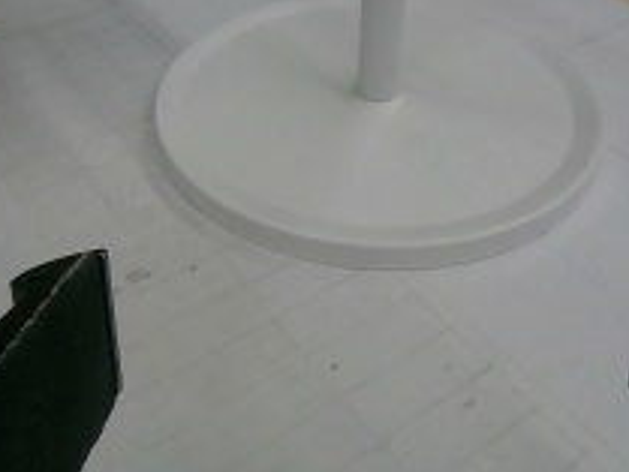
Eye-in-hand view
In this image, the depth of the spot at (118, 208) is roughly 27.0 cm.
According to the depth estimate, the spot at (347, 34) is 35.3 cm from the camera.
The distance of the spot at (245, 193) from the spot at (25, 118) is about 13.1 cm.
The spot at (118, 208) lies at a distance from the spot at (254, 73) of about 10.2 cm.
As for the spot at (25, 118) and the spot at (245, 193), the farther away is the spot at (25, 118).
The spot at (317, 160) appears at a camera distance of 27.6 cm.
